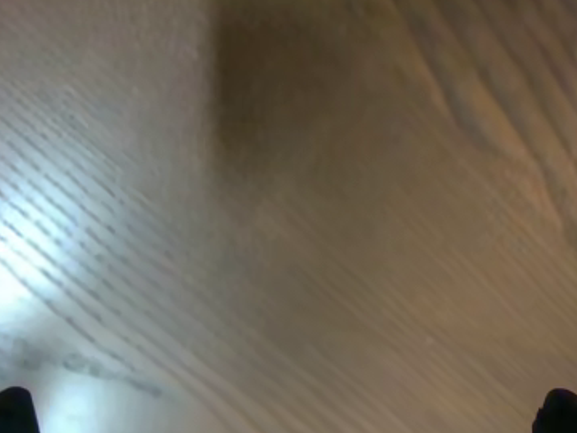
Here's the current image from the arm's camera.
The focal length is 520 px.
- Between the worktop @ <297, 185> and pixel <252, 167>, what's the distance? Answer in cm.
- Around 2.1 centimetres.
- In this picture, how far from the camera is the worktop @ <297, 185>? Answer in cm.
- About 23.0 centimetres from the camera.
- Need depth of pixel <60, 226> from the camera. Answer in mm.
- The depth is 215 millimetres.
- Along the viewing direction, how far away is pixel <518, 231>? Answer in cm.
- Somewhere near 25.6 centimetres.
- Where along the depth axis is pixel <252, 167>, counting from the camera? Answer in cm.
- Depth: 22.4 centimetres.
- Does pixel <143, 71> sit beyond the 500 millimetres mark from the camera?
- no
